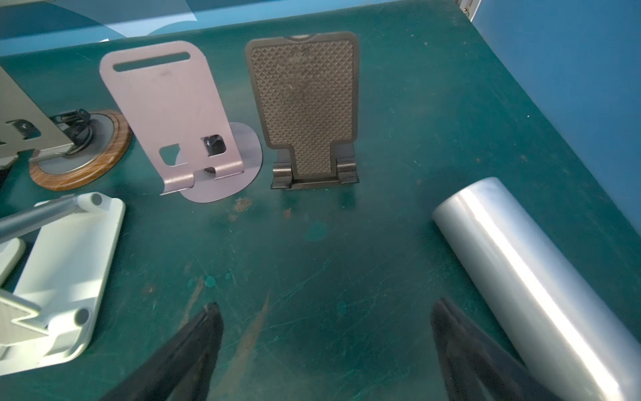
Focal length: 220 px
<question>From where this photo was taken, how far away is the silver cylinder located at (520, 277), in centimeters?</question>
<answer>Approx. 12.3 centimeters</answer>
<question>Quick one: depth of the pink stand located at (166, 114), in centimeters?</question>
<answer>Approx. 14.5 centimeters</answer>
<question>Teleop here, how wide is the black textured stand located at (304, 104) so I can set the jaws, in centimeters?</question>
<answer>Approx. 6.7 centimeters</answer>
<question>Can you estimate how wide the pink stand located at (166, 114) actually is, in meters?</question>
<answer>Approx. 0.059 meters</answer>
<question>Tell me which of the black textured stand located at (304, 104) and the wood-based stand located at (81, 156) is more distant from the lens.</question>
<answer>The wood-based stand</answer>
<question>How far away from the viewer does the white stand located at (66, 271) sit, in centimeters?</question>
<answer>Approx. 16.9 centimeters</answer>
